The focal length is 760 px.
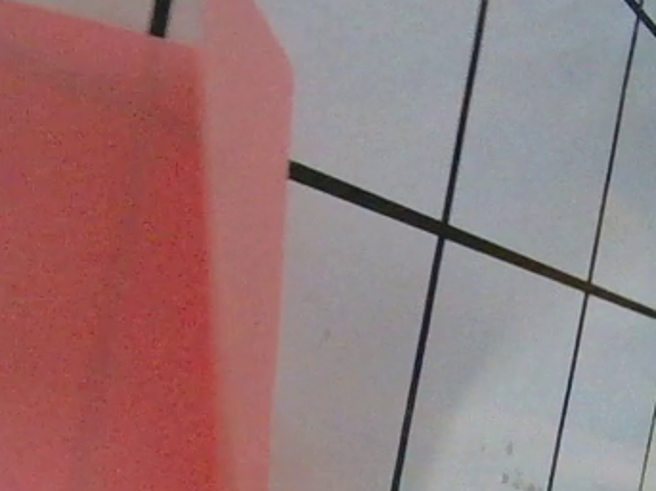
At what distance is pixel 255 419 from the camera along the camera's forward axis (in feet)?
0.514

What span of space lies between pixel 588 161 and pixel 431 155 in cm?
9.5

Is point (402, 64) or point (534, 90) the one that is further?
point (534, 90)

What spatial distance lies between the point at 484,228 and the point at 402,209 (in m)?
0.041

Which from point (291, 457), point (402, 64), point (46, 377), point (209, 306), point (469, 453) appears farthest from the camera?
point (469, 453)

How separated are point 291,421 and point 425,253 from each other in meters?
0.060

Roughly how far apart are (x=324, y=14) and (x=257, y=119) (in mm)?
30

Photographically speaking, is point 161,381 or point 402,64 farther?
point 402,64

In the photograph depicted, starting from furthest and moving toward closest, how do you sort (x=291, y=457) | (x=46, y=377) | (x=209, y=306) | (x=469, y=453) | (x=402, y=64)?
(x=469, y=453)
(x=402, y=64)
(x=291, y=457)
(x=209, y=306)
(x=46, y=377)

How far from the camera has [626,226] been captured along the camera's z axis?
30.5 cm

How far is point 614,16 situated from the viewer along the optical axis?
27.8 centimetres

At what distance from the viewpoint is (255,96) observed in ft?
0.495

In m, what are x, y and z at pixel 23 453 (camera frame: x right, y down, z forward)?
(-0.049, 0.034, 0.116)

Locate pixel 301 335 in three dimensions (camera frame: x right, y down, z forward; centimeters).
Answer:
(-0.6, 2.0, 16.6)

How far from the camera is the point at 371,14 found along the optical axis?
0.581ft

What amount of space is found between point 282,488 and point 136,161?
0.263ft

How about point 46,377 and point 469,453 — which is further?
point 469,453

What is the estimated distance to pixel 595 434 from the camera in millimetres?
303

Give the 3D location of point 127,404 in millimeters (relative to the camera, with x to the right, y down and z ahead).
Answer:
(-36, 28, 131)

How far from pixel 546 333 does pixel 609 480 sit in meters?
0.100

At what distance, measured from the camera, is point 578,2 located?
255 millimetres

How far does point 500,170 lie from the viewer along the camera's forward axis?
22.7 centimetres

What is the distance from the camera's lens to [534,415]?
0.259m
